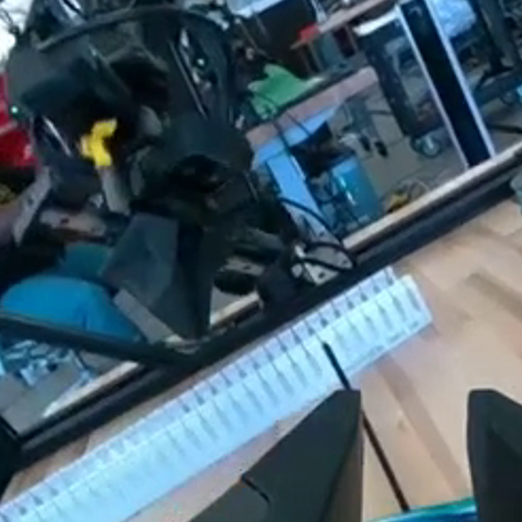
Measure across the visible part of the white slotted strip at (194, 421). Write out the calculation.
Real size ≈ 6.4 cm
Edges: (178, 396), (218, 459)
Size in pixels = √((218 − 178)² + (459 − 396)²) = 75 px
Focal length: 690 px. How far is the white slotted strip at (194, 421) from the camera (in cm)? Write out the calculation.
Depth = focal length × real size / size in pixels = 690 × 6.4 / 75 = 58.9 cm
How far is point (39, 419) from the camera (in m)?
0.79
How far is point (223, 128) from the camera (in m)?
0.47
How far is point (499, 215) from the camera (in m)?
0.72
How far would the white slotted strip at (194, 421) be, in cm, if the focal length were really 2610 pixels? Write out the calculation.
Depth = focal length × real size / size in pixels = 2610 × 6.4 / 75 = 222.7 cm
